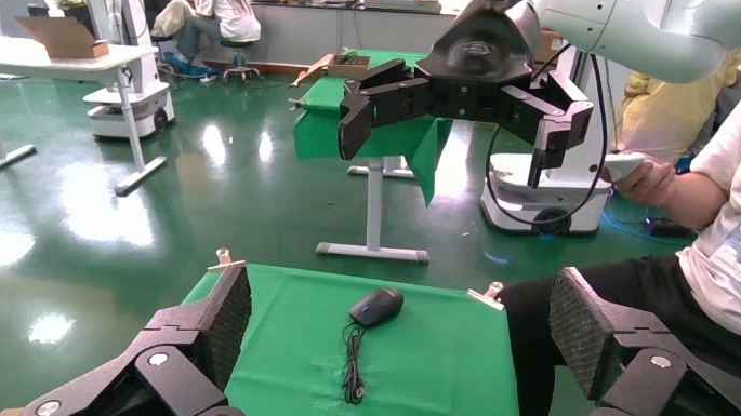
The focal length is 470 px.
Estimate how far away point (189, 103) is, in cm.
417.7
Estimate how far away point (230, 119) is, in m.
3.868
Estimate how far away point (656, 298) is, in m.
0.810
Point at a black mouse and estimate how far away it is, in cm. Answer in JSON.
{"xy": [379, 306], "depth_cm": 83.0}
